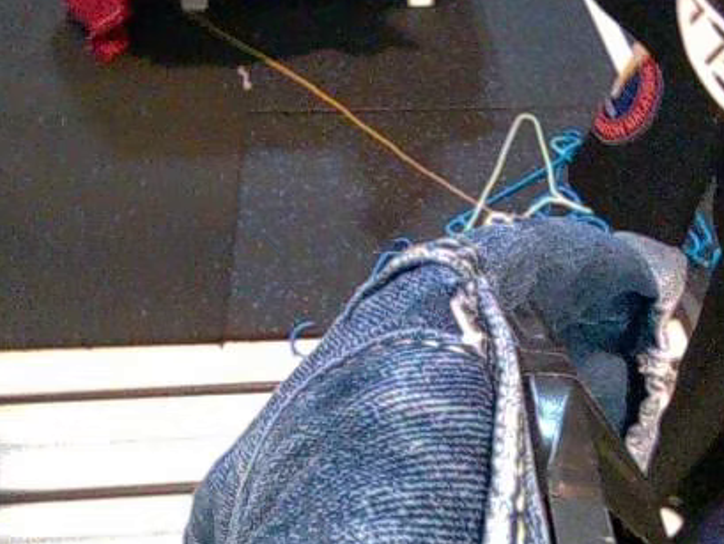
As the crow flies, the blue denim garment at pixel <377, 502> to pixel <340, 486> is 4mm.
The depth of pixel <331, 89> is 1215mm.
Measured from the camera, pixel <340, 486> is 63mm away.
The camera is separated from pixel <238, 82> by 1225mm.
The distance from pixel <50, 396> to pixel <331, 89> is 655mm.
The direct distance between pixel <443, 435> and pixel <238, 82> works out to 1229mm.
